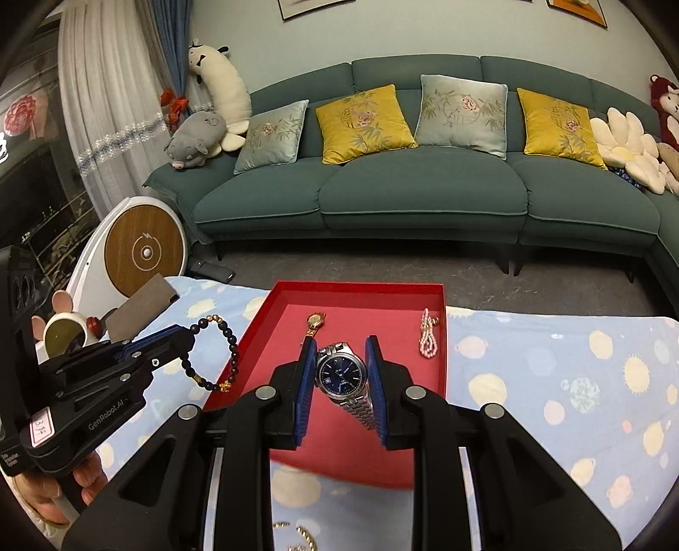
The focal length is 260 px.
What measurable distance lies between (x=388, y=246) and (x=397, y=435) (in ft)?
3.731

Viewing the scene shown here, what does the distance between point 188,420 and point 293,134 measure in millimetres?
1339

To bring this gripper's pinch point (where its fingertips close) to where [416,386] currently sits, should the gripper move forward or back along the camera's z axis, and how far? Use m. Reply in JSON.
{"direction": "back", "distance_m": 0.050}

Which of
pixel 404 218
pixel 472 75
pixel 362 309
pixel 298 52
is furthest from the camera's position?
pixel 298 52

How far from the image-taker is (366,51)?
1.054 meters

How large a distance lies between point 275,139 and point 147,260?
2.804 feet

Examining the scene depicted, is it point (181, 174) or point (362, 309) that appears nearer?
point (362, 309)

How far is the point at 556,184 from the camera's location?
59.4 centimetres

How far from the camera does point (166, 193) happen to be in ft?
3.550

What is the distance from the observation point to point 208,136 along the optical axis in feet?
3.613

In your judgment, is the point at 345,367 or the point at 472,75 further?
the point at 472,75

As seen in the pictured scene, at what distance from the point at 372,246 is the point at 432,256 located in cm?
28.3

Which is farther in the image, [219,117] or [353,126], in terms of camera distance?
[219,117]

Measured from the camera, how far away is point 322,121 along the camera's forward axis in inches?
44.05

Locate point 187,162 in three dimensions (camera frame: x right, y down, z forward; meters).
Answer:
(-0.769, -0.567, 1.069)

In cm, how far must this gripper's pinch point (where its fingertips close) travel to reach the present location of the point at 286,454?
19.0

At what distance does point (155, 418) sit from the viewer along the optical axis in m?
0.266

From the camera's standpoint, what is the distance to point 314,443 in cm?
23.2

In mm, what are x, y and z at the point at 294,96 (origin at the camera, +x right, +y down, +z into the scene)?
(-265, -1054, 1263)

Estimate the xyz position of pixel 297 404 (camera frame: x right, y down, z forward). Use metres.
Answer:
(-0.014, 0.042, 0.077)

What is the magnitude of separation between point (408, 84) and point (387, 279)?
100.0 centimetres

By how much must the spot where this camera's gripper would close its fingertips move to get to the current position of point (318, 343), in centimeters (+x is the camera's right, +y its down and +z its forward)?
(-2.9, 5.5, 21.2)

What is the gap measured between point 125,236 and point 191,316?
81.9 centimetres

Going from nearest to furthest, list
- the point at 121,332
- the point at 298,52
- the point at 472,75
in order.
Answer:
the point at 121,332 → the point at 472,75 → the point at 298,52

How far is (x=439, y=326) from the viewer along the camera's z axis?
1.036 feet

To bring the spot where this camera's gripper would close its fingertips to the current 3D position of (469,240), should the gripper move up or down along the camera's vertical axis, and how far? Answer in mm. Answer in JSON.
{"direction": "up", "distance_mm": 154}

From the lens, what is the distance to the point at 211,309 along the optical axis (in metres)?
0.438
